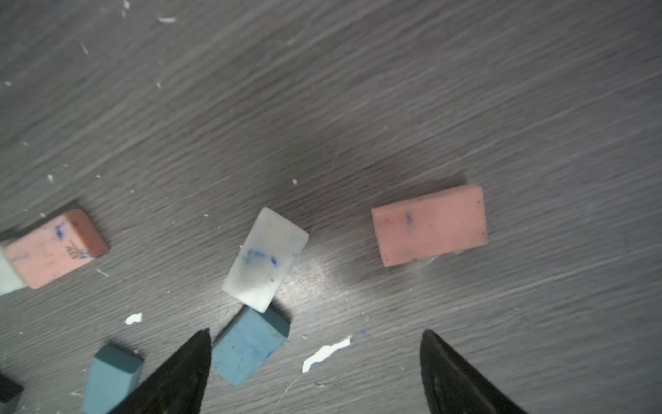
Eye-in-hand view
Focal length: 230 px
- Determine the axial distance between the fingertips and the pink eraser at (429, 226). Report lengths in metres. Digits only.
= 0.023
- sideways offset the blue eraser at (249, 346) vs gripper
Report lengths in metres.
= left 0.039
- Say whether the arm needs to shift left or right to align with the white eraser at (266, 258).
= left
- Along the line the hand is pointing, how far ahead of the fingertips does the blue eraser at (249, 346) lie (metres)? Digits only.
= 0.016
